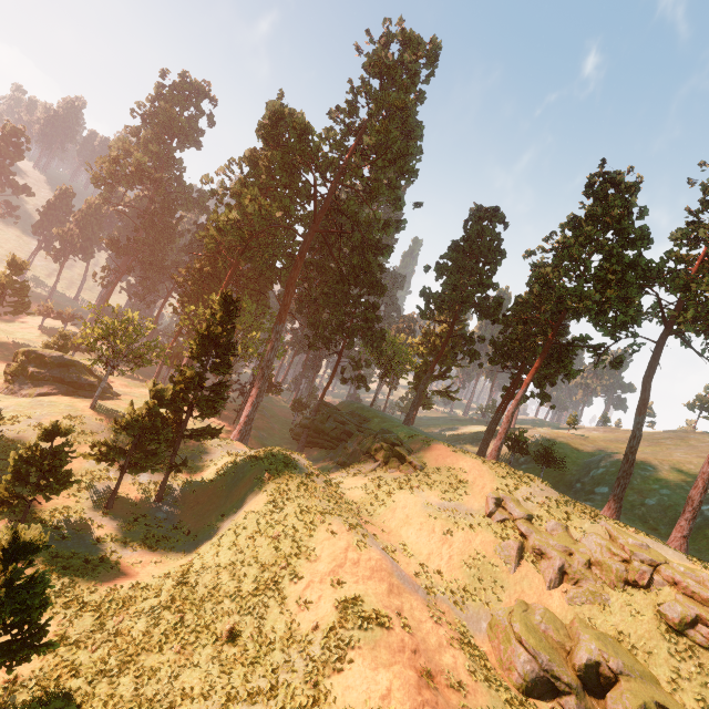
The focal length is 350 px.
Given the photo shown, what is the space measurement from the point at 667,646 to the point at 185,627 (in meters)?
23.1

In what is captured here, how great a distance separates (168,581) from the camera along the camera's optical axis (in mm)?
18188

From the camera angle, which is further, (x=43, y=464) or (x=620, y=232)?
(x=620, y=232)

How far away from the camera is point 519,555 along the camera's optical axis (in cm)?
2284

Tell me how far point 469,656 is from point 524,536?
9802 mm

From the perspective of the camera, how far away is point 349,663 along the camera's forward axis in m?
13.7

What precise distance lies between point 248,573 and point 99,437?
21177mm

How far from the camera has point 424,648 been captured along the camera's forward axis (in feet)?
51.9

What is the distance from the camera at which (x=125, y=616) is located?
51.6 feet

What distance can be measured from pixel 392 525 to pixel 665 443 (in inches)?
1928

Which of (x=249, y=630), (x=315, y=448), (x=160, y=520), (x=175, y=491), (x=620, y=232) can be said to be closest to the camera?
(x=249, y=630)

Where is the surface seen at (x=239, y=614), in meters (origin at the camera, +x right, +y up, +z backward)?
(-5.20, -11.77, -16.06)

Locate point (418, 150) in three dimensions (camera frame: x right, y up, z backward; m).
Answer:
(7.92, 25.42, -44.09)

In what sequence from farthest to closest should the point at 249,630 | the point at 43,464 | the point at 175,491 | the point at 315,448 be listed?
the point at 315,448
the point at 175,491
the point at 43,464
the point at 249,630

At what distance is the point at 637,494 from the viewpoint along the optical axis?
116 ft

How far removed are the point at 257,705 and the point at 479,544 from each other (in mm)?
16461

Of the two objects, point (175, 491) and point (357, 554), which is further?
point (175, 491)

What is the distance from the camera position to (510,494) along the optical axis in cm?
2719

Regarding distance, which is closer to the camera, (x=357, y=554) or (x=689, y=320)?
(x=357, y=554)

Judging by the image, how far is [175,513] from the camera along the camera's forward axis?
25609mm

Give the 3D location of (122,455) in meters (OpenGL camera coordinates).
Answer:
(-14.83, -6.48, -22.66)

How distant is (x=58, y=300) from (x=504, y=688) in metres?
99.5

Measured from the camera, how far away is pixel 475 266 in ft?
142
